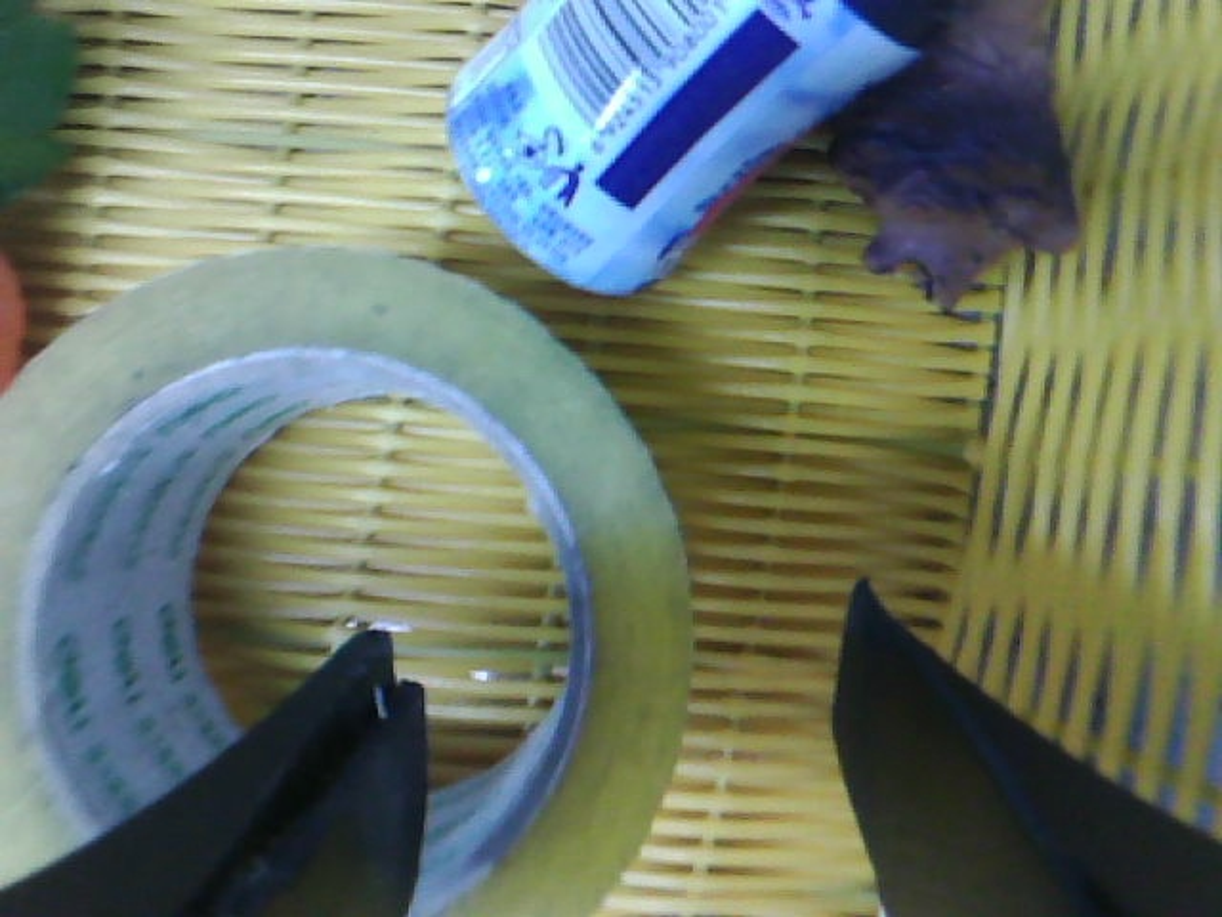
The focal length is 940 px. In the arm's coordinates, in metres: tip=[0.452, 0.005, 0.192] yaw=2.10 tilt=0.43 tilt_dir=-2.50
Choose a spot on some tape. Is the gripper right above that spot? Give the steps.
Tape: at (128, 425)
Going straight down, the gripper lands at: (634, 669)
Gap right in the picture ≈ -0.072 m
Gap up in the picture ≈ 0.037 m
Picture right, in the arm's axes = (cos(yaw), sin(yaw)) = (cos(2.10), sin(2.10)) = (-0.505, 0.863)
Picture up, in the arm's axes = (-sin(yaw), cos(yaw)) = (-0.863, -0.505)
Move = gap right * picture right + gap up * picture up = -0.072 * (-0.505, 0.863) + 0.037 * (-0.863, -0.505) = (0.004, -0.081) m
Target = tip + move = (0.452, 0.005) + (0.004, -0.081) = (0.456, -0.076) m
Length of the move = sqrt(0.004^2 + (-0.081)^2) = 0.081 m
Lined up (within 0.02 m)? 0.081 >= 0.02, so no
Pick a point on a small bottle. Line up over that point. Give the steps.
Small bottle: at (613, 123)
Going straight down, the gripper lands at: (634, 669)
Gap right in the picture ≈ -0.002 m
Gap up in the picture ≈ 0.079 m
Picture right, in the arm's axes = (cos(yaw), sin(yaw)) = (cos(2.10), sin(2.10)) = (-0.505, 0.863)
Picture up, in the arm's axes = (-sin(yaw), cos(yaw)) = (-0.863, -0.505)
Move = gap right * picture right + gap up * picture up = -0.002 * (-0.505, 0.863) + 0.079 * (-0.863, -0.505) = (-0.067, -0.042) m
Target = tip + move = (0.452, 0.005) + (-0.067, -0.042) = (0.385, -0.037) m
Length of the move = sqrt((-0.067)^2 + (-0.042)^2) = 0.079 m
Lined up to begin with (within 0.02 m)? 0.079 >= 0.02, so no
